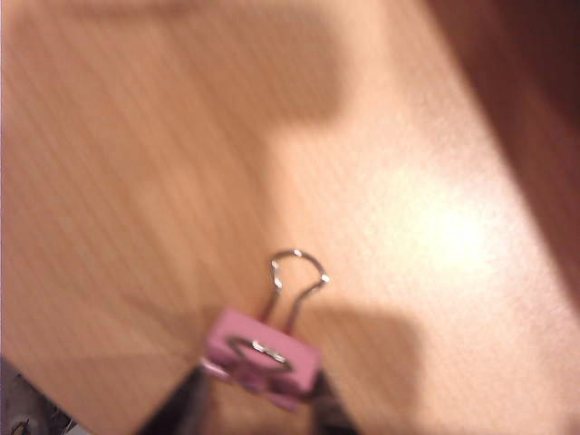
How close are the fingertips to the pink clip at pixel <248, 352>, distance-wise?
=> around 9 millimetres
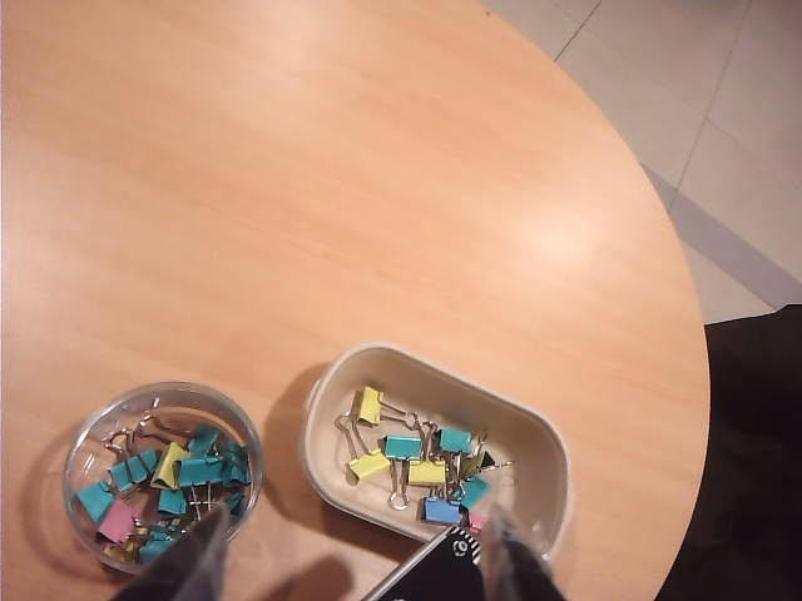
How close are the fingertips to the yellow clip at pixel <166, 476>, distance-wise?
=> around 277 millimetres
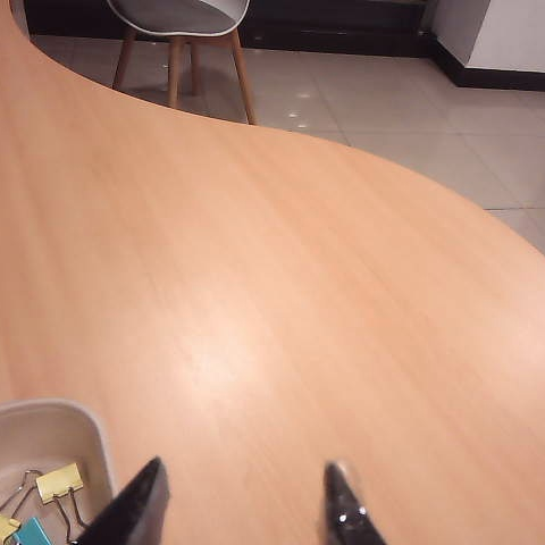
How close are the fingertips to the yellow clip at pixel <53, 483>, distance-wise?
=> around 295 millimetres
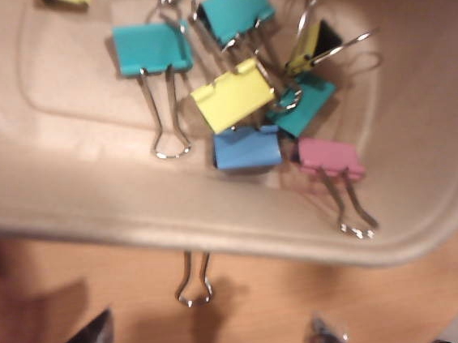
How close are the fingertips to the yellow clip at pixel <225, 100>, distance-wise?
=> around 74 millimetres
